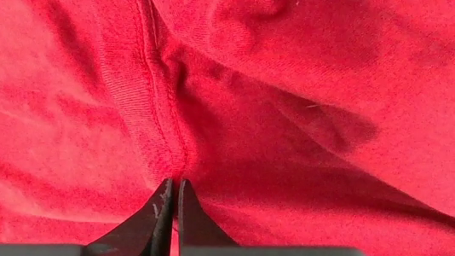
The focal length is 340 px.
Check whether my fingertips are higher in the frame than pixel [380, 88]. No.
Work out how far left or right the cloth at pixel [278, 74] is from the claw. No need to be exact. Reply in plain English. It's 4 cm right.
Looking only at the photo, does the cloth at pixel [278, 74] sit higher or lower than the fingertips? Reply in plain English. In the photo, the cloth at pixel [278, 74] appears higher than the fingertips.
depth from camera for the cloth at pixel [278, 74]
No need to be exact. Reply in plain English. Maybe 12 cm.
